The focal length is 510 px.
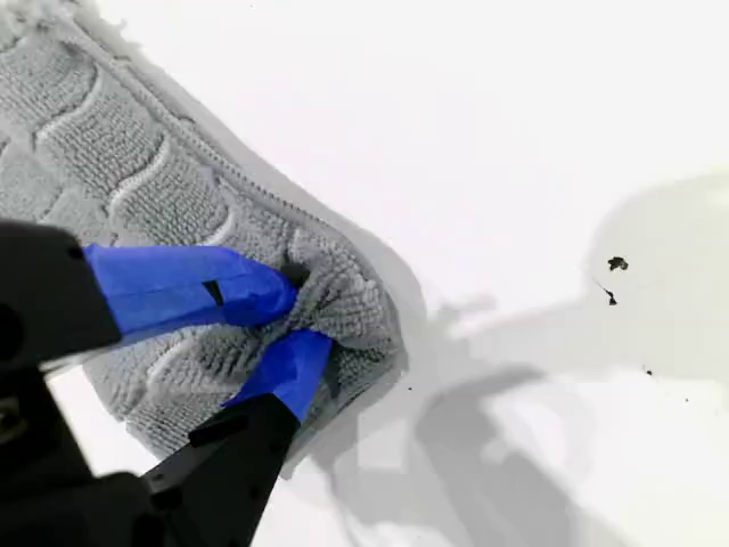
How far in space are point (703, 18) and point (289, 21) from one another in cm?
10.0

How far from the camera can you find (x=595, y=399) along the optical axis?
145 mm

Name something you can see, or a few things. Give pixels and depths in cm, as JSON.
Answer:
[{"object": "towel", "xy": [136, 171], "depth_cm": 15.0}]

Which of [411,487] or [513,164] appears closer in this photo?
[513,164]

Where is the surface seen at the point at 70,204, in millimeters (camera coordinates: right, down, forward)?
(-91, -21, 157)

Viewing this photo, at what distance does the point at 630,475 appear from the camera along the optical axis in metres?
0.148

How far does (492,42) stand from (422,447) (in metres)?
0.121

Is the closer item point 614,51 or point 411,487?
point 614,51

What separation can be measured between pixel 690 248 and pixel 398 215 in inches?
2.88

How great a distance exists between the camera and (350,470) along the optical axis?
0.180m

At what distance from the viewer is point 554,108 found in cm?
12.6

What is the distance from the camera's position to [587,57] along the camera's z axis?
120 millimetres

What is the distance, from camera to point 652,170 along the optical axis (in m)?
0.123

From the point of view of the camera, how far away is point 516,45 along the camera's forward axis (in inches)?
4.83

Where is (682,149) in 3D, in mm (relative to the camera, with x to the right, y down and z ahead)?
(72, -28, 119)

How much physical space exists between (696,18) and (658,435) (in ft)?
0.343

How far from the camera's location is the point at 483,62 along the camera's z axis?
0.414 ft
